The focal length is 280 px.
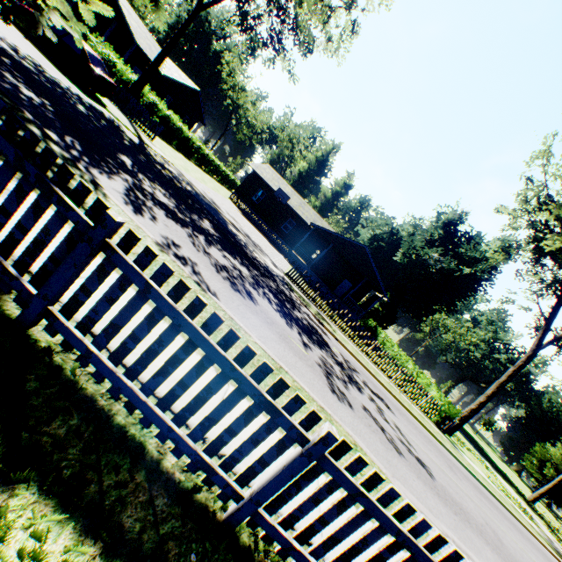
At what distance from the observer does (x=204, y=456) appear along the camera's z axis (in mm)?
2469

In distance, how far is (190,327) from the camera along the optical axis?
2.33 metres

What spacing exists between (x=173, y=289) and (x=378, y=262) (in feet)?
149

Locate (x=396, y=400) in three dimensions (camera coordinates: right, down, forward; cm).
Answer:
(607, 631, 1478)

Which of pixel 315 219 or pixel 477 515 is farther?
pixel 315 219

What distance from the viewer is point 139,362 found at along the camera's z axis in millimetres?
2447

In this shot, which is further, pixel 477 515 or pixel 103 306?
pixel 477 515

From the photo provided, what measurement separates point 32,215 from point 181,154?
31.8 metres

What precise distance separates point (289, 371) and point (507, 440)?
99898 millimetres

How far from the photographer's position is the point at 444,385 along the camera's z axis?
7444cm

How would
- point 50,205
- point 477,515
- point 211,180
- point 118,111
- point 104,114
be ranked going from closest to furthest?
point 50,205, point 477,515, point 104,114, point 118,111, point 211,180

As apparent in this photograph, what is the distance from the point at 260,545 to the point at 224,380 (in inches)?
61.8

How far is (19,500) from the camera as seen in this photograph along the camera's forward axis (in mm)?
1639

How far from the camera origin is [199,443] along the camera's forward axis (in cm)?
279

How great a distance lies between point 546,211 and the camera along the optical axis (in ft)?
60.8

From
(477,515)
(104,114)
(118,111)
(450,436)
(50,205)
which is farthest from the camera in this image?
(450,436)

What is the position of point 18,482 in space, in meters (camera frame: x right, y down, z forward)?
(-1.57, 1.21, 1.68)

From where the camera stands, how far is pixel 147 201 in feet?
26.2

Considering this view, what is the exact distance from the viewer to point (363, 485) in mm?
2412

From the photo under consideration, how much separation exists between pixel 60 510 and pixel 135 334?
3.89 ft

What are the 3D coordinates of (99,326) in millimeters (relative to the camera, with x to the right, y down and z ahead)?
(-1917, 478, 2971)

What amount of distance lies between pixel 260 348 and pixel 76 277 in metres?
3.94

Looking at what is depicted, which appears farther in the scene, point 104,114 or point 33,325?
point 104,114
